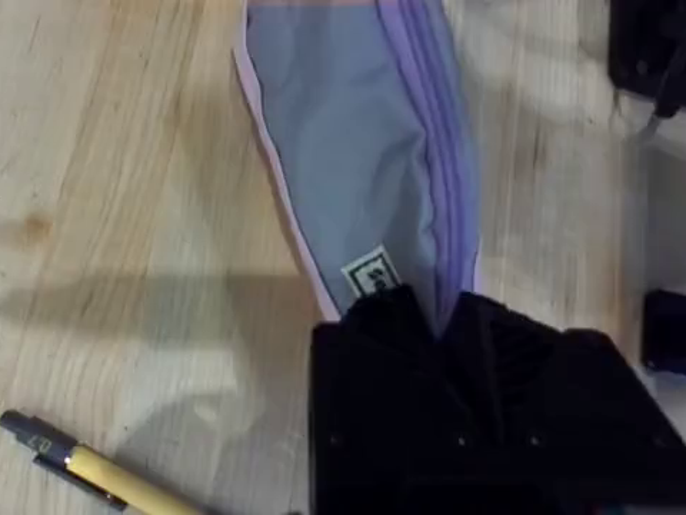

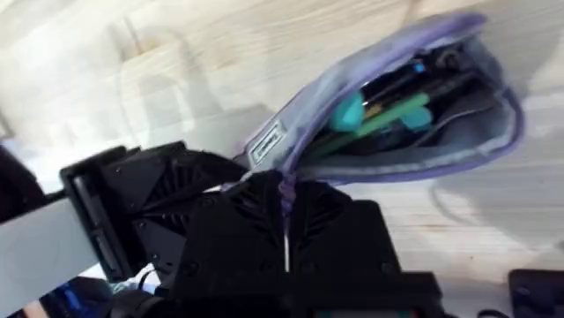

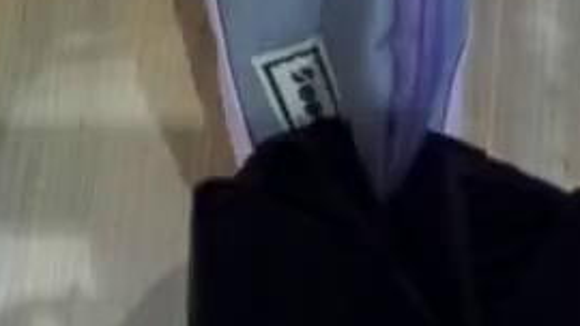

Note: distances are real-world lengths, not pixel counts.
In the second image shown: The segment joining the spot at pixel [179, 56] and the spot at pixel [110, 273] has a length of 22.8 centimeters.
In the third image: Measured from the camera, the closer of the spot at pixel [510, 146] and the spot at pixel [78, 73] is the spot at pixel [78, 73].
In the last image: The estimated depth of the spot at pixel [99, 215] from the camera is 25.0 centimeters.
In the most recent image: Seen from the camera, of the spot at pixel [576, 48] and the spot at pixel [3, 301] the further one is the spot at pixel [576, 48].
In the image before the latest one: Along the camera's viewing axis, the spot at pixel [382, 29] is 26.3 centimeters out.
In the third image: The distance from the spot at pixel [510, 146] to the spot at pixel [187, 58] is 12.2 centimeters.
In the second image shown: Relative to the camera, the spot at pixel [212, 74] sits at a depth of 34.9 centimeters.
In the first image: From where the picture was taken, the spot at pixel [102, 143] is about 24.3 centimeters away.
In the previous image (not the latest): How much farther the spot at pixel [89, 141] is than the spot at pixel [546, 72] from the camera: 25.9 centimeters.
